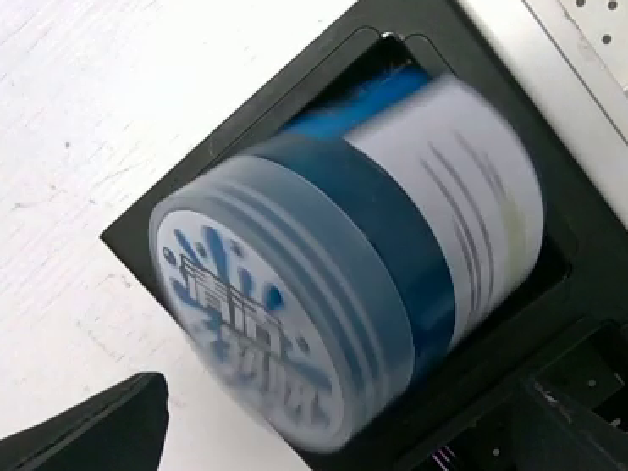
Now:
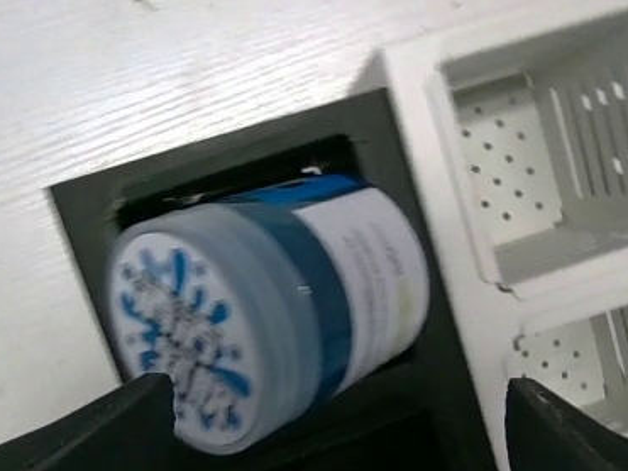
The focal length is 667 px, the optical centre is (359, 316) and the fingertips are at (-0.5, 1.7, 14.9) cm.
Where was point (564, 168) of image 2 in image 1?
out of view
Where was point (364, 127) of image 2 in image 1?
[409, 13]
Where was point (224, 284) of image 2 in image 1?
[266, 264]
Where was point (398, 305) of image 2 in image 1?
[503, 223]
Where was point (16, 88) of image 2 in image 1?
[81, 106]
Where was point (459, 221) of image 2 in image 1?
[571, 79]
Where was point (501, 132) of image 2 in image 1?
out of view
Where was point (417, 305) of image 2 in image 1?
[531, 214]
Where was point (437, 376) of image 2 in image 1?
[608, 280]
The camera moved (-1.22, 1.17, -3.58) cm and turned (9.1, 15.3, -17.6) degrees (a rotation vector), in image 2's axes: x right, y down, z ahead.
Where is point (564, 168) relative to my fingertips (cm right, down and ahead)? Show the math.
In image 1: out of view, so can't triangulate
Depth by eye ~ 31.3 cm
Right of the camera = (x - centre x) * depth / focal length = (564 - 359) * 31.3 / 667 = 9.6 cm
Down from the camera = (y - centre y) * depth / focal length = (168 - 316) * 31.3 / 667 = -6.9 cm
From the fingertips = (right, down, depth) - fingertips = (9.6, -6.9, 31.3) - (-0.5, 1.7, 14.9) = (10.1, -8.6, 16.4) cm
If I closed now, would that point be between the fingertips? no
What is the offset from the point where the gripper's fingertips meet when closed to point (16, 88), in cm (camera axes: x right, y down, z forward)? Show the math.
In image 1: (81, 106)
Lens distortion: small
With the camera's turn undone = (81, 106) rotated by (-9.1, -15.3, 17.6) degrees = (-62, 86)
Disparity in x = -62 - 16 = -78 px
Pixels from centre = -62 - 359 = -421 px
Depth = (focal length * move right - pixels from centre * move ahead) / disparity = (667 * (-1.22) - (-421) * (-3.58)) / (-78) = (-813.74 - 1507.18) / (-78) = -2320.92 / (-78) = 29.8 cm
Right of the camera ~ -15.6 cm
Down from the camera ~ -10.2 cm
From the fingertips = (right, down, depth) - fingertips = (-15.6, -10.2, 29.8) - (-0.5, 1.7, 14.9) = (-15.1, -11.9, 14.9) cm
If I closed now, would that point be between the fingertips? no
